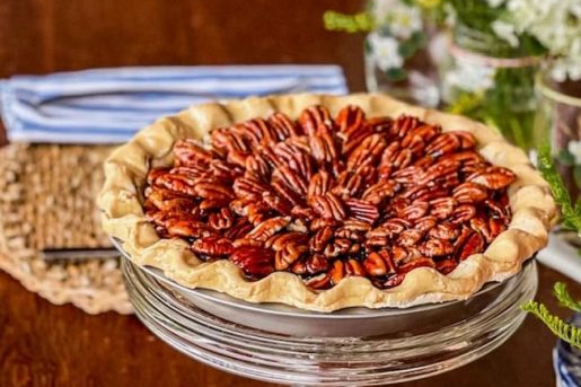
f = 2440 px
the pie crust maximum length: 0.24 metres
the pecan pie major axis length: 0.25 metres
